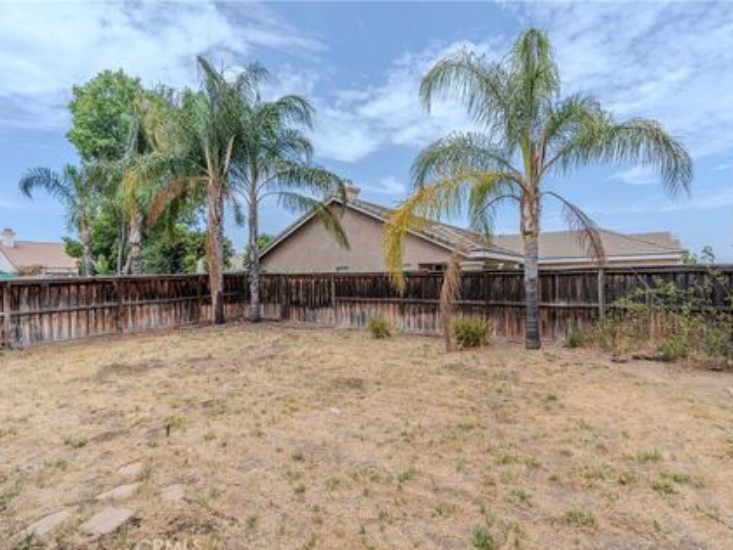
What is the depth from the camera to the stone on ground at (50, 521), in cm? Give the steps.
Opposite edges: (27, 535), (76, 508)
Physical span across the line of sight ≈ 36.7 cm
Span in pixels = √((76 - 27)² + (535 - 508)²) = 56 px
Focal length ≈ 450 px
Distance = focal length × physical span / span in pixels = 450 × 36.7 / 56 = 294.9 cm
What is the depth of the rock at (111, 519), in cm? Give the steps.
Opposite edges: (85, 533), (130, 509)
Physical span across the line of sight ≈ 33.5 cm
Span in pixels = √((130 - 85)² + (533 - 509)²) = 51 px
Distance = focal length × physical span / span in pixels = 450 × 33.5 / 51 = 295.6 cm
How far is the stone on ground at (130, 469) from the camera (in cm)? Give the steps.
Opposite edges: (117, 473), (144, 466)
Physical span across the line of sight ≈ 23.4 cm
Span in pixels = √((144 - 117)² + (473 - 466)²) = 28 px
Distance = focal length × physical span / span in pixels = 450 × 23.4 / 28 = 376.1 cm
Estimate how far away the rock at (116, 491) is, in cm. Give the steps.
Opposite edges: (97, 499), (142, 483)
Physical span across the line of sight ≈ 34.8 cm
Span in pixels = √((142 - 97)² + (499 - 483)²) = 48 px
Distance = focal length × physical span / span in pixels = 450 × 34.8 / 48 = 326.2 cm
